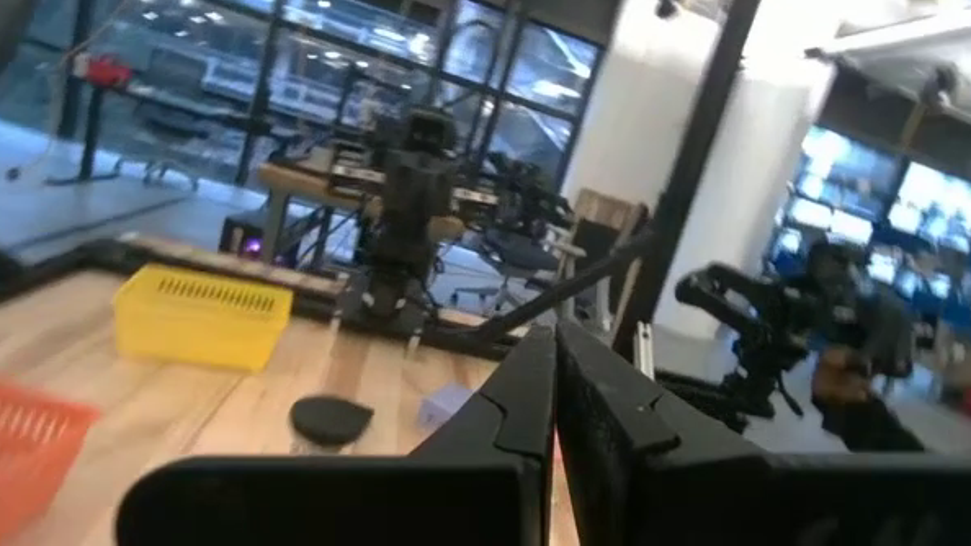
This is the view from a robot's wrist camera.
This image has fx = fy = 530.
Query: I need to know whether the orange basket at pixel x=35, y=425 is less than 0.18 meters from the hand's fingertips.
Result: no
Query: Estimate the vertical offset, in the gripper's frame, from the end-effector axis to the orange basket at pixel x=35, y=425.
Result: down: 0.150 meters
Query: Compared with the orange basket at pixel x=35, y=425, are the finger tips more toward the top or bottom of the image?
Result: top
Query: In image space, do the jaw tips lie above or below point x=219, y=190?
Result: below
